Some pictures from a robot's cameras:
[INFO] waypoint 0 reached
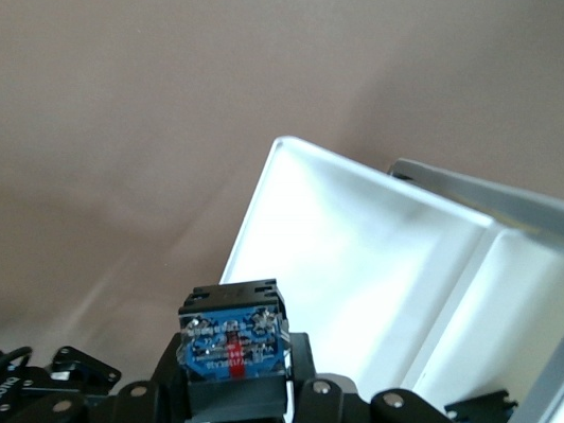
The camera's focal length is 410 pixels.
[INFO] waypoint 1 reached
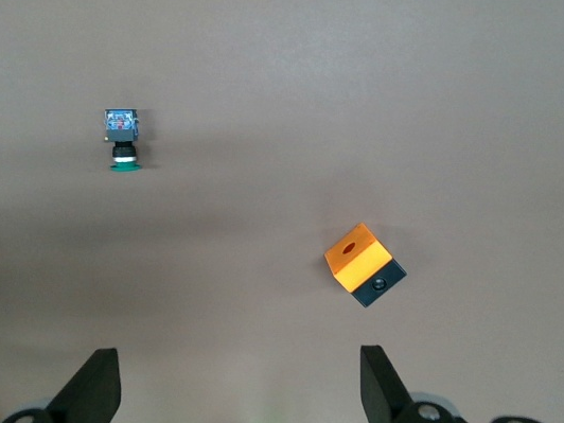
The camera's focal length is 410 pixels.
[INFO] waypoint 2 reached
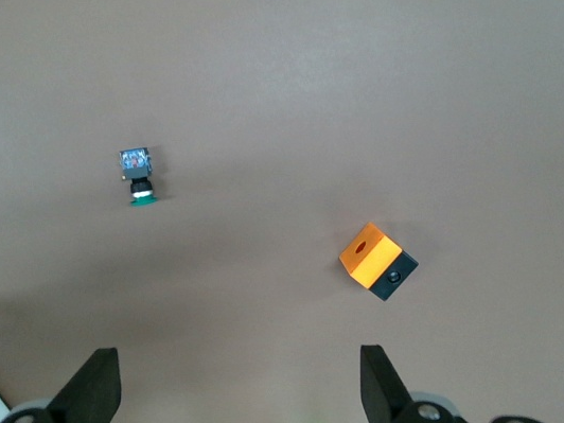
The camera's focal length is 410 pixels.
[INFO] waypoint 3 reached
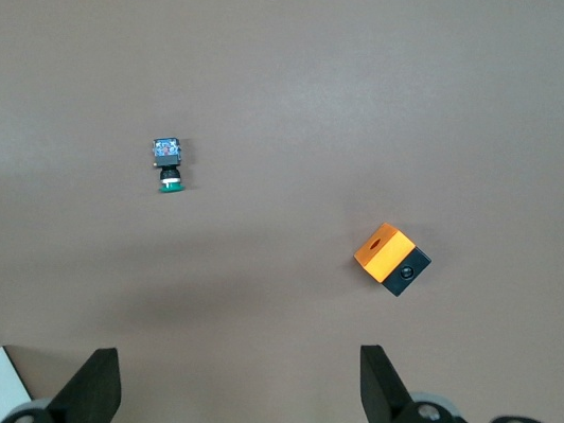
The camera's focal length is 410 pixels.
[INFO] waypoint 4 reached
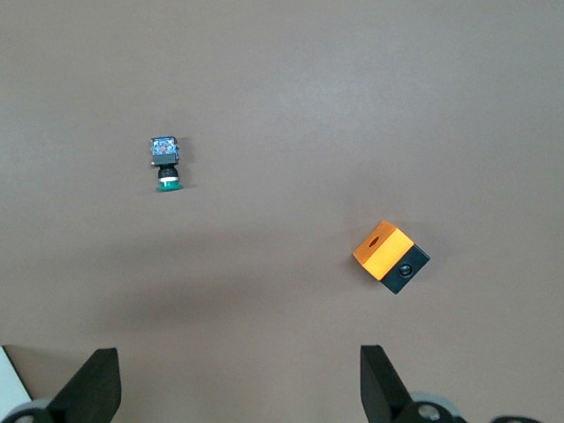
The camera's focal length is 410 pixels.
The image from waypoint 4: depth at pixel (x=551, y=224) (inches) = 26
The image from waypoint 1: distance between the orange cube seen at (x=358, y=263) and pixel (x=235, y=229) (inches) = 7
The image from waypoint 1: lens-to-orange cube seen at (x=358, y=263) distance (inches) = 21
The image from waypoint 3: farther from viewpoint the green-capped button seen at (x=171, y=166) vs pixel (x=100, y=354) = green-capped button seen at (x=171, y=166)
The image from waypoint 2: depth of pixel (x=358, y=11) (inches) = 22
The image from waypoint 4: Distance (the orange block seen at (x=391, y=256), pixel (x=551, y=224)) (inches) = 11
